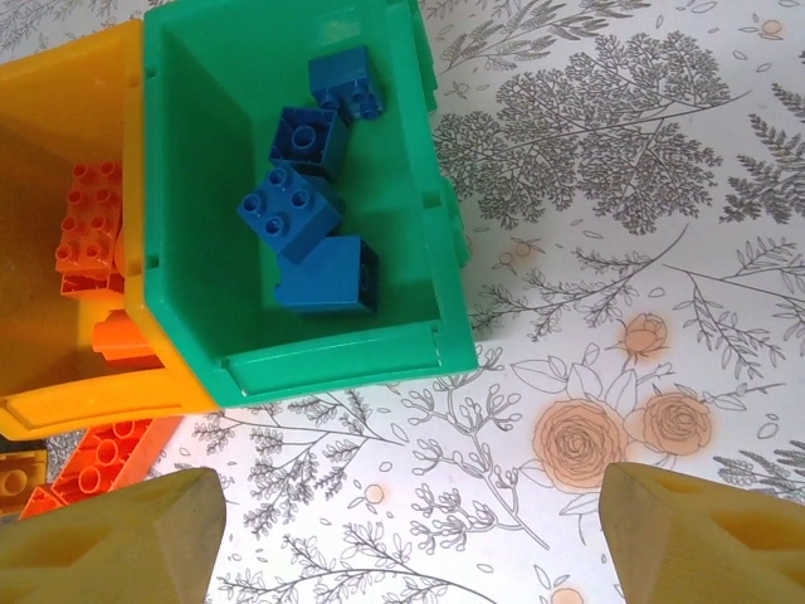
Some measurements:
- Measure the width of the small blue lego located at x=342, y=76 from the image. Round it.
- From the image, the width of the small blue lego located at x=342, y=76 is estimated at 3 cm.
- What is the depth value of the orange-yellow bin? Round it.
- Looking through the camera, the orange-yellow bin is about 25 cm away.
